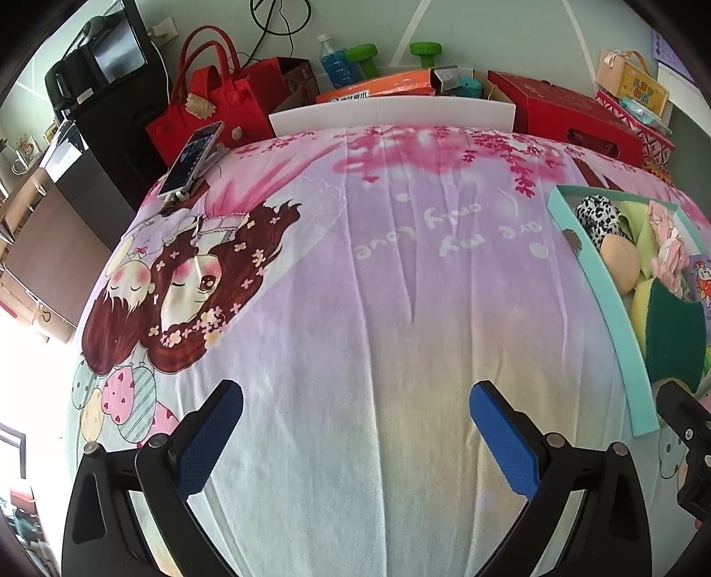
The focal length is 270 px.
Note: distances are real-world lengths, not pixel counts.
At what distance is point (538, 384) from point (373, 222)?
0.593 feet

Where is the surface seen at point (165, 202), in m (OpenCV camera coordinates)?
(-0.284, -0.156, 0.317)

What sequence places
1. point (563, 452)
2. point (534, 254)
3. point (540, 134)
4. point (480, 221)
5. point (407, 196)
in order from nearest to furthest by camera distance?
point (563, 452), point (534, 254), point (480, 221), point (407, 196), point (540, 134)

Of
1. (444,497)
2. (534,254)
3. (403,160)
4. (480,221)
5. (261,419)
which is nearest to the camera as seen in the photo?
(444,497)

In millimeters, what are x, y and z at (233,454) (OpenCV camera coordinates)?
(-80, 99, 149)

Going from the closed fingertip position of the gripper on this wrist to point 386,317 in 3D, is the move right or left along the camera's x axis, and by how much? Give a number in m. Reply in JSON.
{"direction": "right", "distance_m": 0.022}

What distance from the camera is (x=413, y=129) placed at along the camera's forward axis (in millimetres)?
319

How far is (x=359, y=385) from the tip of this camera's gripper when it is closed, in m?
0.034

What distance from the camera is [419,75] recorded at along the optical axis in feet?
0.949

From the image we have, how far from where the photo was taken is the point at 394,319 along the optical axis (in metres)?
0.180

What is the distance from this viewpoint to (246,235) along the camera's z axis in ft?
0.825

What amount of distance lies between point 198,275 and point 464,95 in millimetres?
589

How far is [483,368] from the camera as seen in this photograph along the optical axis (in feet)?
0.499

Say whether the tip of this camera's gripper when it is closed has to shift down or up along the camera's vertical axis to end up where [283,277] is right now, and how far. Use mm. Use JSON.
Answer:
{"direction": "up", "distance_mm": 57}

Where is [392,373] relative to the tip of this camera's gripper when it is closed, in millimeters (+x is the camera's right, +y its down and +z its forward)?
(23, 7, 31)

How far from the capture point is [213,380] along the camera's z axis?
178mm

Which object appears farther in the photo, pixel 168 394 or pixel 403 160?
pixel 403 160

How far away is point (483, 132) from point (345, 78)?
0.395m

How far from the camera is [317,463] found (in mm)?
140

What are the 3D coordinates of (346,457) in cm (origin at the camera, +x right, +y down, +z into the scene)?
(-0.5, 8.7, 14.0)

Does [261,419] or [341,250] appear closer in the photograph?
[261,419]

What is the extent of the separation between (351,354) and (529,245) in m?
0.171

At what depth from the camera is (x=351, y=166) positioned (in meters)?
0.282

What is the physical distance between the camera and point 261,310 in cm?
20.0

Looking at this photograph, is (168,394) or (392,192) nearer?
(168,394)

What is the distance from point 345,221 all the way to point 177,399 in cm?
20.9

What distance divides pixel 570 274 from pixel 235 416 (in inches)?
9.73
